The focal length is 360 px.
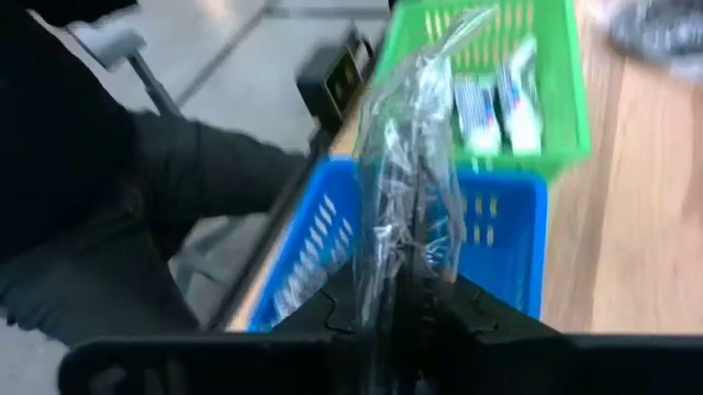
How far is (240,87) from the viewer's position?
1.86 metres

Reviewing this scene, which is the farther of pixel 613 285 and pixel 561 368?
pixel 613 285

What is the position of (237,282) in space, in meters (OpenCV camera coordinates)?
(-0.075, 0.055, 0.231)

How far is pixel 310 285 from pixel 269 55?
6.601ft

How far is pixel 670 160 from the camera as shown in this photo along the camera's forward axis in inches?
7.88

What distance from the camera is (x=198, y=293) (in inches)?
44.28

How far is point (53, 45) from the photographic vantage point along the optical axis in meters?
0.51

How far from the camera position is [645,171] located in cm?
20.1

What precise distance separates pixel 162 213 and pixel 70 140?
0.20 metres

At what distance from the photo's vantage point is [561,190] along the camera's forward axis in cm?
20.9

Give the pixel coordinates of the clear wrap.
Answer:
(409, 258)

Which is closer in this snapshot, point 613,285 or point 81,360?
point 81,360

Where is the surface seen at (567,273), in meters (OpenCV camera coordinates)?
(0.112, 0.039, 0.183)

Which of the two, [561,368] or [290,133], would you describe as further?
[290,133]

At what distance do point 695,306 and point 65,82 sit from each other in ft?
2.35

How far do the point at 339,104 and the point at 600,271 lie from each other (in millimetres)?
196

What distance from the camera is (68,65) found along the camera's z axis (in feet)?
1.74

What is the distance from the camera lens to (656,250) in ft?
0.58

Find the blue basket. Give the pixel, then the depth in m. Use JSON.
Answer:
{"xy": [495, 237], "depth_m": 0.186}
